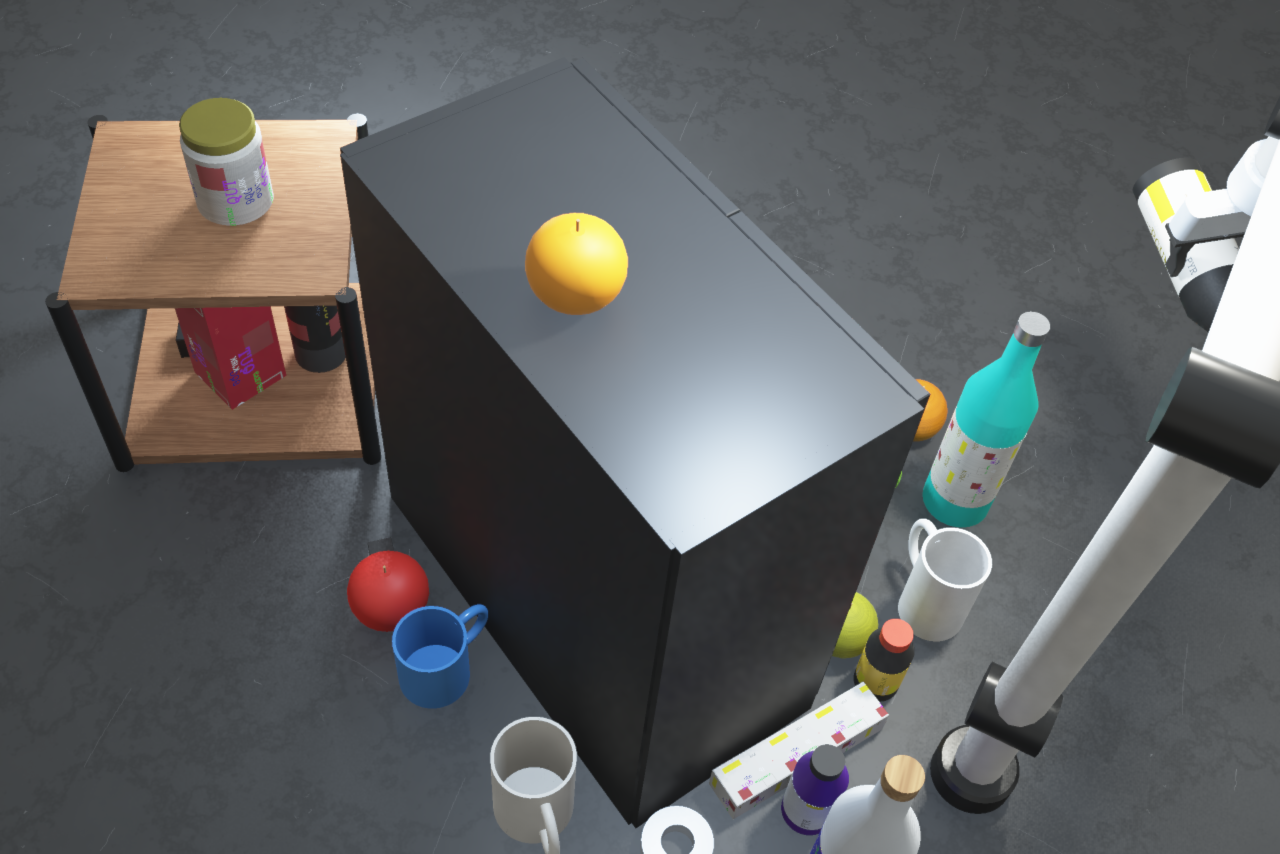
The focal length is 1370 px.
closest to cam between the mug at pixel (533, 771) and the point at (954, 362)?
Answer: The mug at pixel (533, 771).
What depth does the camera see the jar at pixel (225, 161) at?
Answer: Around 1.3 metres.
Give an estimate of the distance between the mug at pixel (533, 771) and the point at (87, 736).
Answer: Around 0.4 metres.
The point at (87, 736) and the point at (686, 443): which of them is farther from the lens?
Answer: The point at (87, 736).
